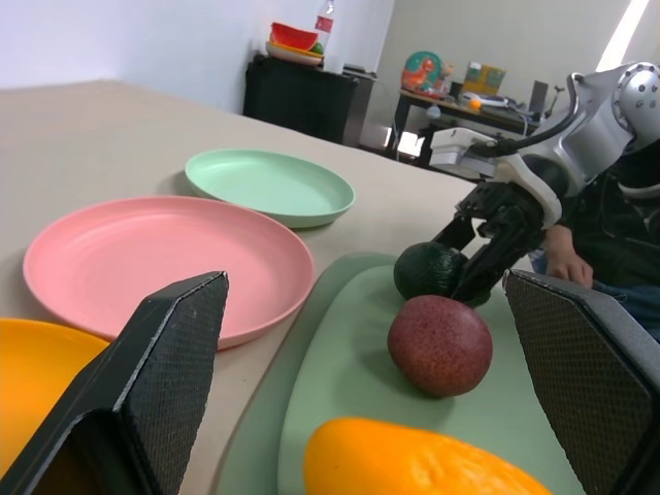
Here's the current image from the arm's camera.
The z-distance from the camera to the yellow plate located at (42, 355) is 202 millimeters.
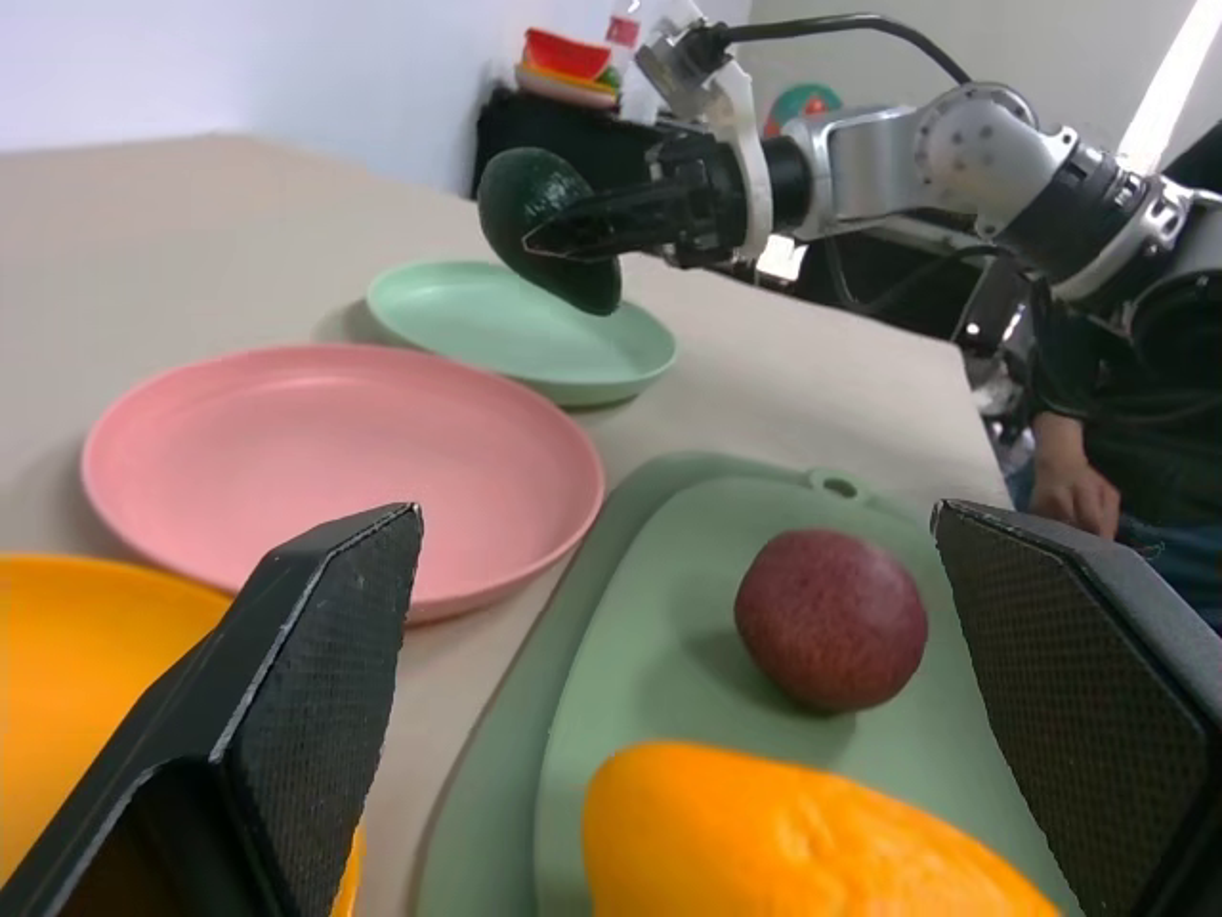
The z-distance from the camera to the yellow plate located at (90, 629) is 209 millimeters.
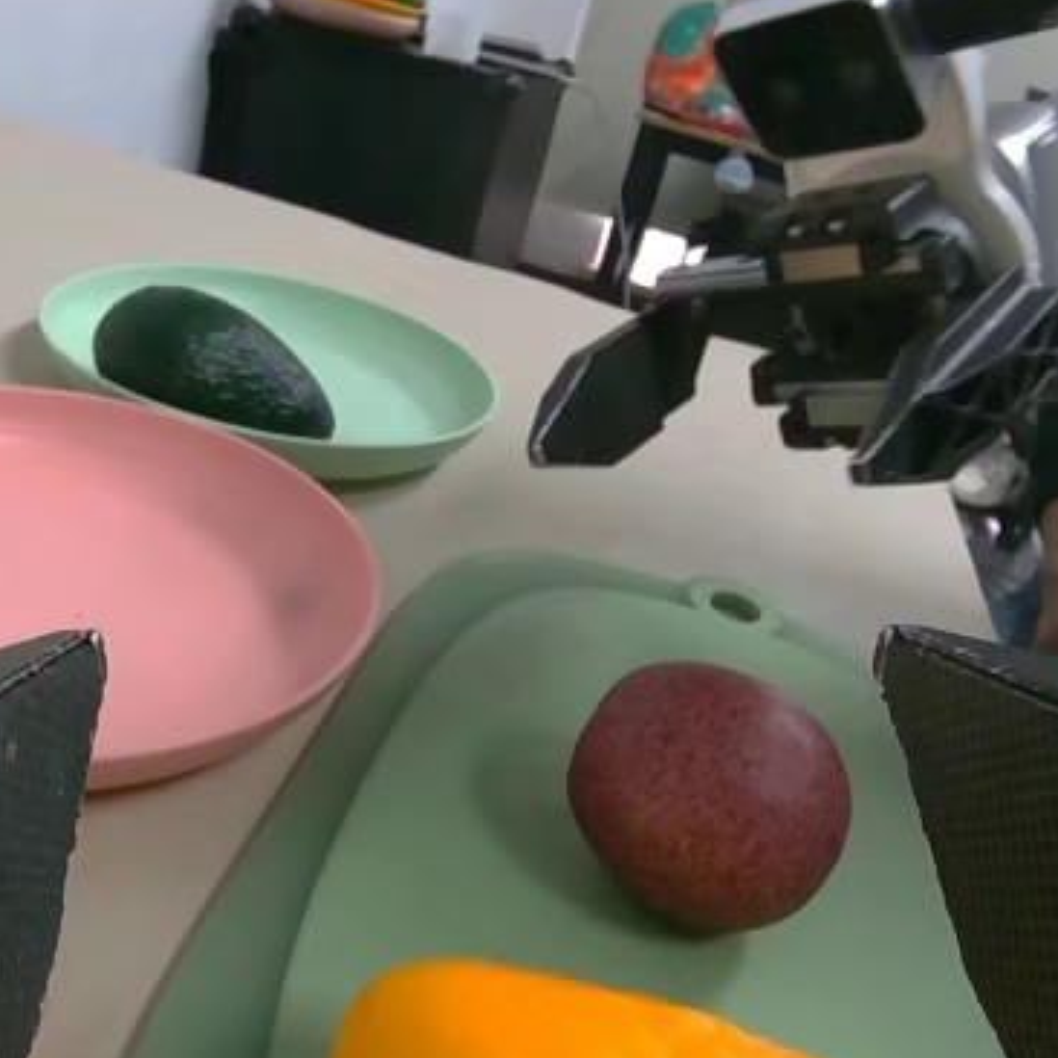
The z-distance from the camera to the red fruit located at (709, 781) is 235 millimeters.
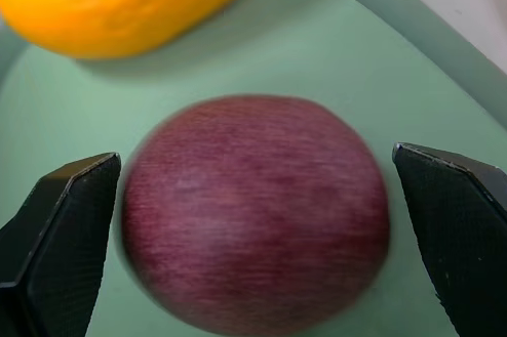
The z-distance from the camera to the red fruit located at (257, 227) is 76 millimeters.
